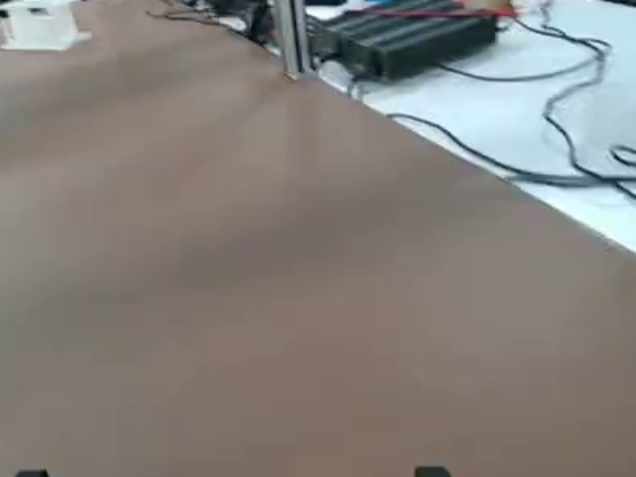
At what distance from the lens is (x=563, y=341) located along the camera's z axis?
18.68 inches

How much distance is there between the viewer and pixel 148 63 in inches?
48.82

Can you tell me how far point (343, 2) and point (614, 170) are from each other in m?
0.96

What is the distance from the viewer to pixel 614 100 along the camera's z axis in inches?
29.03

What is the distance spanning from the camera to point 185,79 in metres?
1.12

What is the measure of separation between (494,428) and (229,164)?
50.0 cm

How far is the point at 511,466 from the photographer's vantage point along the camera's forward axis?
0.39 metres

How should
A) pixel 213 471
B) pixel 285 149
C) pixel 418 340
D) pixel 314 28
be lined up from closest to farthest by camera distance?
pixel 213 471 < pixel 418 340 < pixel 285 149 < pixel 314 28

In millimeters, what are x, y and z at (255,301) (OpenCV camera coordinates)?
(-56, 57, 554)

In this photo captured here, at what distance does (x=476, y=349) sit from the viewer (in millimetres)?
475

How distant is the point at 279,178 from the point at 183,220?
13.0 cm

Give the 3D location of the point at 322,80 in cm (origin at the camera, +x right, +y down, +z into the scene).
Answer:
(0.7, -25.7, 102.1)

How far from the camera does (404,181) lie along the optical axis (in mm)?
706

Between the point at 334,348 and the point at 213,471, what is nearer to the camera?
the point at 213,471

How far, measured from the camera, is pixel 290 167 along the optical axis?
76.9cm

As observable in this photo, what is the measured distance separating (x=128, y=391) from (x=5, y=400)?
10.3 centimetres

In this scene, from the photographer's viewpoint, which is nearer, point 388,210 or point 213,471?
point 213,471

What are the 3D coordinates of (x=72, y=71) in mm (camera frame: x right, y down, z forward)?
(-512, -350, 1267)

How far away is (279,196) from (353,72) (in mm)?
400

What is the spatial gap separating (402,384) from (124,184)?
1.598 feet

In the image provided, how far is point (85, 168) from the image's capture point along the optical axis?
2.746ft

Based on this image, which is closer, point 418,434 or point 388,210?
point 418,434

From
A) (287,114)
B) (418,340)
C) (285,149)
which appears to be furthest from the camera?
(287,114)
